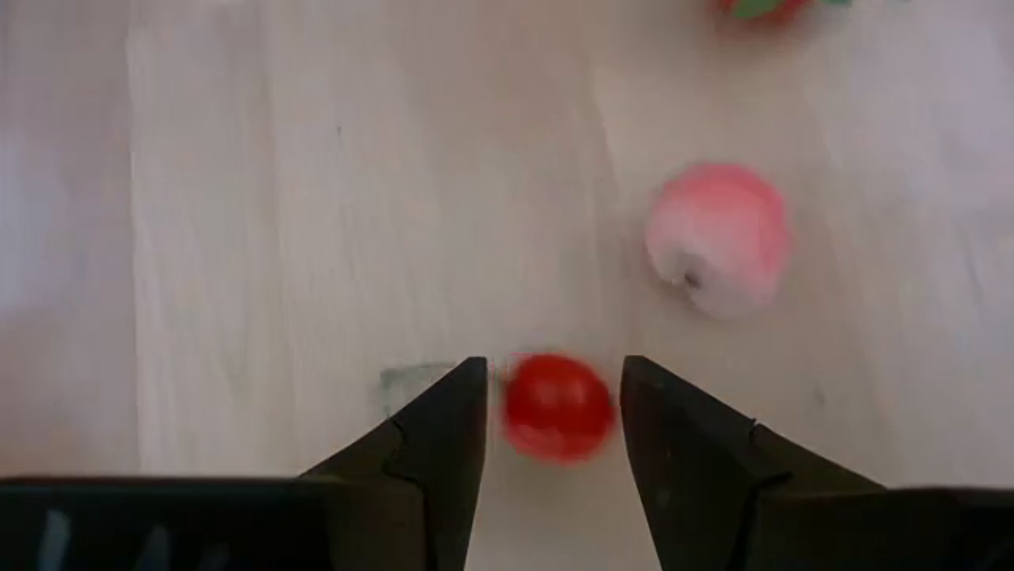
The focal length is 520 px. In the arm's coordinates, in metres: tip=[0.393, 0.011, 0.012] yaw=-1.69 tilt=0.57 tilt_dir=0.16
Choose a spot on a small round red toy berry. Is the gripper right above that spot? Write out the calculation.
Small round red toy berry: at (558, 408)
Where the gripper would land: (559, 380)
Gap right in the picture ≈ 0.001 m
Gap up in the picture ≈ -0.005 m
Picture right, in the arm's axes = (cos(yaw), sin(yaw)) = (cos(-1.69), sin(-1.69)) = (-0.119, -0.993)
Picture up, in the arm's axes = (-sin(yaw), cos(yaw)) = (0.993, -0.119)
Move = gap right × picture right + gap up × picture up = 0.001 × (-0.119, -0.993) + (-0.005) × (0.993, -0.119) = (-0.005, 0.000) m
Target = tip + move = (0.393, 0.011) + (-0.005, 0.000) = (0.388, 0.011) m
Length of the move = √((-0.005)² + 0.000²) = 0.005 m
Lined up (within 0.02 m)? 0.005 < 0.02, so yes
